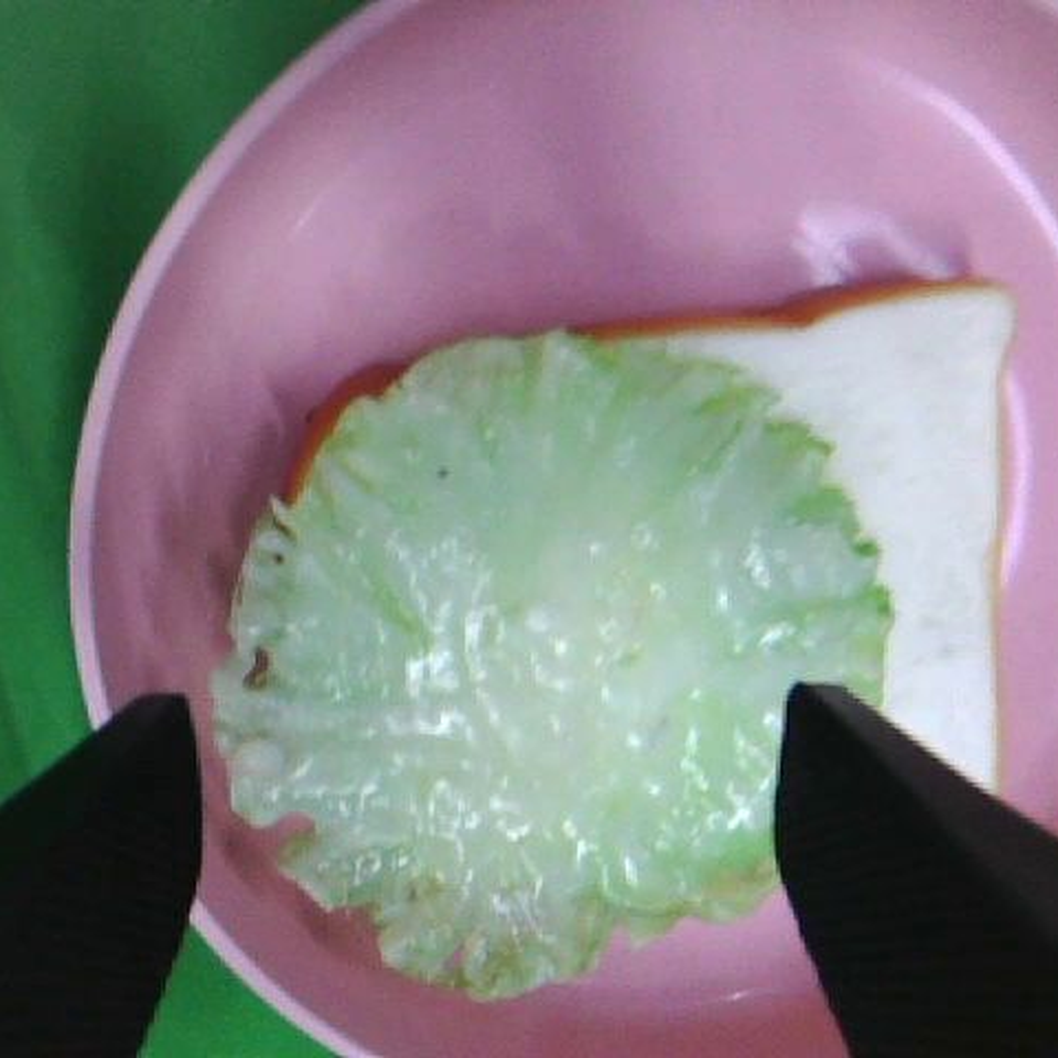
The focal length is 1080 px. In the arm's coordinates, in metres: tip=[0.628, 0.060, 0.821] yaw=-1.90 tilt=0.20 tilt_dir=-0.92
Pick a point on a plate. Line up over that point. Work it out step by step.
Plate: pixel (457, 170)
Spot straight below the gripper: (435, 595)
Offset right in the picture: about 0.005 m
Offset up in the picture: about 0.070 m
Picture right, in the arm's axes = (cos(yaw), sin(yaw)) = (cos(-1.90), sin(-1.90)) = (-0.323, -0.946)
Picture up, in the arm's axes = (-sin(yaw), cos(yaw)) = (0.946, -0.323)
Move = offset right * picture right + offset up * picture up = 0.005 * (-0.323, -0.946) + 0.070 * (0.946, -0.323) = (0.065, -0.027) m
Target = tip + move = (0.628, 0.060) + (0.065, -0.027) = (0.693, 0.033) m
Length of the move = sqrt(0.065^2 + (-0.027)^2) = 0.070 m
Already lined up (within 0.02 m)? 0.070 >= 0.02, so no
